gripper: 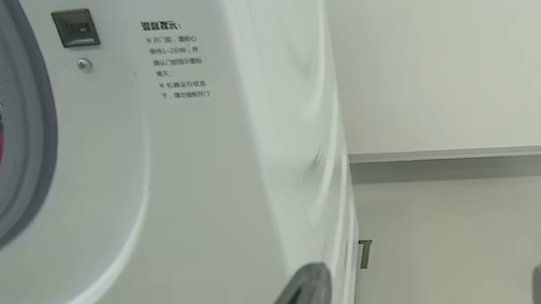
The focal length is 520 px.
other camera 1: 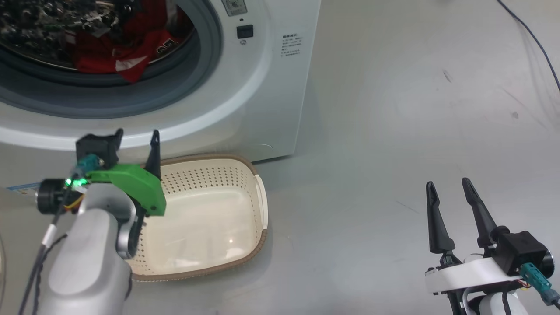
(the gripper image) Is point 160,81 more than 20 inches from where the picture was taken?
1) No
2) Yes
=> 1
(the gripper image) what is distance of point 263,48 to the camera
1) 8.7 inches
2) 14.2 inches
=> 2
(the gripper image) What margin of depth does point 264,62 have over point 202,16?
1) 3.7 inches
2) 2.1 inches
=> 2
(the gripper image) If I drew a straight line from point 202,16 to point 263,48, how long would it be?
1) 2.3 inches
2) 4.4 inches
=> 1
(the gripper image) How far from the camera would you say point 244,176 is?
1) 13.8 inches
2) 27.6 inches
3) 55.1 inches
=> 1
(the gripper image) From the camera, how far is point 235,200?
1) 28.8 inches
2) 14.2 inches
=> 2
